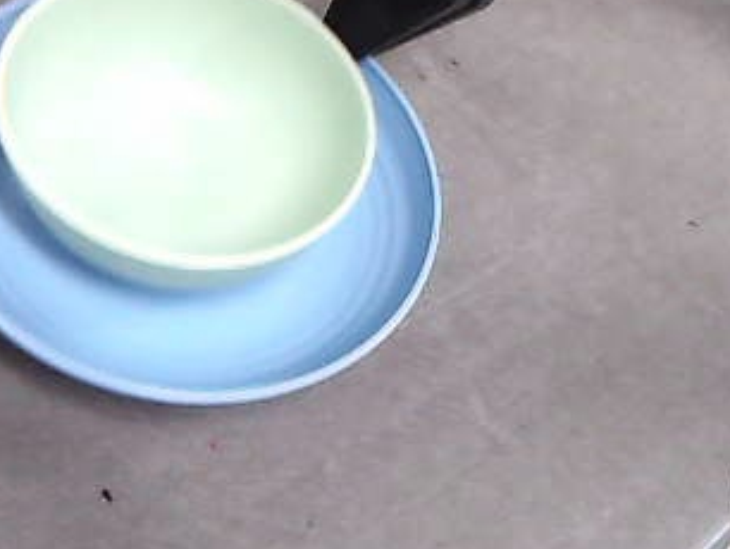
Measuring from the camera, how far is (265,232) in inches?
17.13

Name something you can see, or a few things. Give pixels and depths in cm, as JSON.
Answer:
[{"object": "bowl", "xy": [182, 118], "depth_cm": 46.2}]

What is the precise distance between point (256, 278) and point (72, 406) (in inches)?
3.41

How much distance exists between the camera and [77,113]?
438 millimetres

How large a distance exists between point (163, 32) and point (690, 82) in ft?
1.003

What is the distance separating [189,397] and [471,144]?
8.35 inches

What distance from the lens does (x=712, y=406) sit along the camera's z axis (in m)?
0.475

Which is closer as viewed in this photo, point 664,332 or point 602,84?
point 664,332

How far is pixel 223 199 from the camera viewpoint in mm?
446

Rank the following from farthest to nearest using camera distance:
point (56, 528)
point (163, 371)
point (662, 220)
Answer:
1. point (662, 220)
2. point (163, 371)
3. point (56, 528)

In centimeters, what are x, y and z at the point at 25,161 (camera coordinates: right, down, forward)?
(-12.4, -4.1, 39.2)

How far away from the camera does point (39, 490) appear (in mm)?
382

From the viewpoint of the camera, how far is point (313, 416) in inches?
16.67

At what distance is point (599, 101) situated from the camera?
1.898 feet

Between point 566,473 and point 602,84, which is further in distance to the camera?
point 602,84

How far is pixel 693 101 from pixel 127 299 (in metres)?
0.342

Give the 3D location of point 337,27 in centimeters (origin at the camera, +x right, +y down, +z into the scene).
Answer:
(-1.3, -11.4, 49.7)

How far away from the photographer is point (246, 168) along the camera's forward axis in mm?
455
